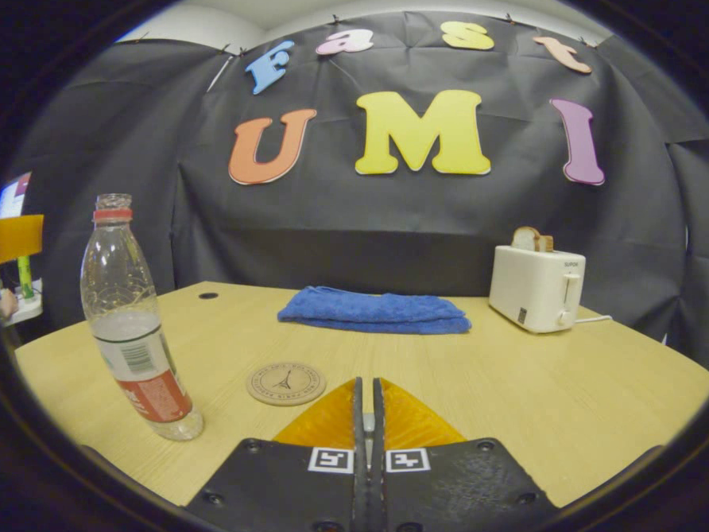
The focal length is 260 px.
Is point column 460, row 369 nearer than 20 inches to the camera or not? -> Yes.
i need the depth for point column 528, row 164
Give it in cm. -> Approximately 49.1 centimetres.
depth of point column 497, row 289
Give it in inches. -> Approximately 20.3 inches.
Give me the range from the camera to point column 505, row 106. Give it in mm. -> Approximately 487 millimetres.
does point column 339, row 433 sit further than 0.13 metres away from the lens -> No.
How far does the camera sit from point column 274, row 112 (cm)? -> Approximately 71.3 centimetres.
